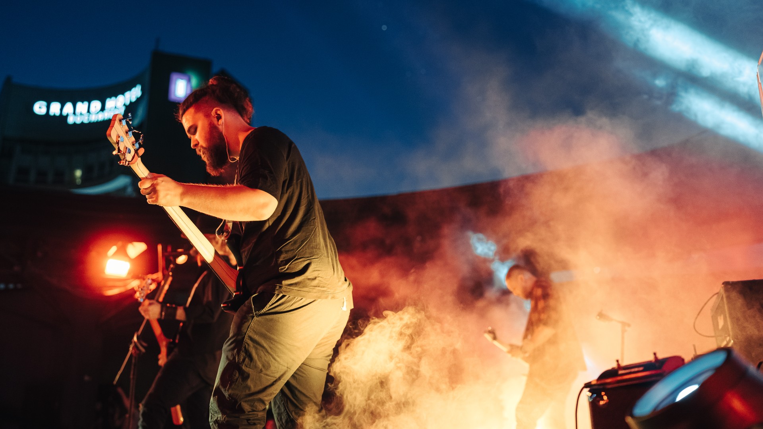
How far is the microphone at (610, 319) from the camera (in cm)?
482.0
